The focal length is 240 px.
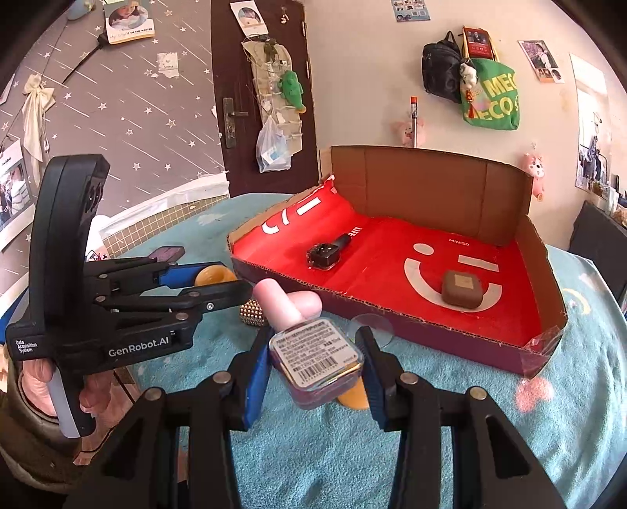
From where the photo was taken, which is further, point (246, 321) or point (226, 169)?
point (226, 169)

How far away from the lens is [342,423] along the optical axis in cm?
14.5

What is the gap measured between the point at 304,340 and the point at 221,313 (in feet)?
0.600

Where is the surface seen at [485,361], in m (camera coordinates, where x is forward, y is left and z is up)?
(0.158, -0.148, -0.077)

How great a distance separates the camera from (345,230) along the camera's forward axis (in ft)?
1.310

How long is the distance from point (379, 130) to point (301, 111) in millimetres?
494

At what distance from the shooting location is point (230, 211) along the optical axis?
22.37 inches

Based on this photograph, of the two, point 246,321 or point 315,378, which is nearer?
point 315,378

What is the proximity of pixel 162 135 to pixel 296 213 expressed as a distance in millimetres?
723

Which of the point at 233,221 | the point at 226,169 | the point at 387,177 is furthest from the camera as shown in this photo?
the point at 226,169

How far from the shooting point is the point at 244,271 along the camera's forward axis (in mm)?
287

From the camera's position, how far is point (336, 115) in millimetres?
1337

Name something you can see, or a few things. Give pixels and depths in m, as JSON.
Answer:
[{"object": "pink bottle", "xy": [310, 349], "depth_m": 0.100}]

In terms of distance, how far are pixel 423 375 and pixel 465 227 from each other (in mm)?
285

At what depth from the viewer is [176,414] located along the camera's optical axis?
0.199 feet

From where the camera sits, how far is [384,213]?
1.379 ft

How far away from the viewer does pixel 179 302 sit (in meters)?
0.120

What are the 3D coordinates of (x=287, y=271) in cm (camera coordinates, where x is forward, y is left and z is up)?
(30.8, 3.4, 0.1)
